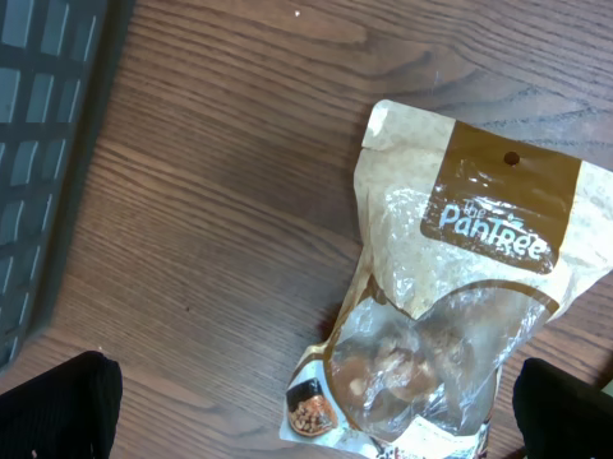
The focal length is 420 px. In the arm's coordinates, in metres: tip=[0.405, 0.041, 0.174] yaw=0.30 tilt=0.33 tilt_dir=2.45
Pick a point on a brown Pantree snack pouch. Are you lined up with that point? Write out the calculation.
Brown Pantree snack pouch: at (499, 222)
Spot straight below the gripper: (361, 241)
Gap right in the image ≈ 0.072 m
Gap up in the image ≈ 0.017 m
Image right, in the arm's axes = (cos(yaw), sin(yaw)) = (cos(0.30), sin(0.30)) = (0.955, 0.296)
Image up, in the arm's axes = (-sin(yaw), cos(yaw)) = (-0.296, 0.955)
Move = gap right × image right + gap up × image up = 0.072 × (0.955, 0.296) + 0.017 × (-0.296, 0.955) = (0.064, 0.038) m
Target = tip + move = (0.405, 0.041) + (0.064, 0.038) = (0.469, 0.079) m
Length of the move = √(0.064² + 0.038²) = 0.074 m
Lined up (within 0.02 m)? 0.074 ≥ 0.02, so no
